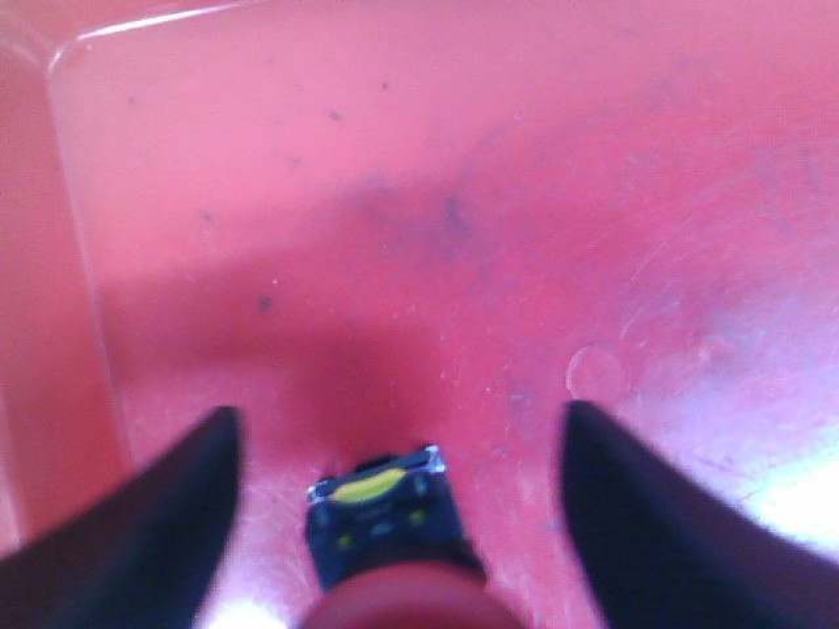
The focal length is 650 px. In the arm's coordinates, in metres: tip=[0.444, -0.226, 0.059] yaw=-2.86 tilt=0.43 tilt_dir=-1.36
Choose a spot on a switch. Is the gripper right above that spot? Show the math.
Switch: pixel (388, 518)
Going straight down, the gripper lands at: (397, 411)
Error right in the picture ≈ -0.002 m
Error up in the picture ≈ -0.022 m
Picture right, in the arm's axes = (cos(yaw), sin(yaw)) = (cos(-2.86), sin(-2.86)) = (-0.961, -0.278)
Picture up, in the arm's axes = (-sin(yaw), cos(yaw)) = (0.278, -0.961)
Move = error right × picture right + error up × picture up = -0.002 × (-0.961, -0.278) + (-0.022) × (0.278, -0.961) = (-0.004, 0.022) m
Target = tip + move = (0.444, -0.226) + (-0.004, 0.022) = (0.440, -0.204) m
Distance to move = √((-0.004)² + 0.022²) = 0.022 m
Lined up (within 0.02 m)? 0.022 ≥ 0.02, so no
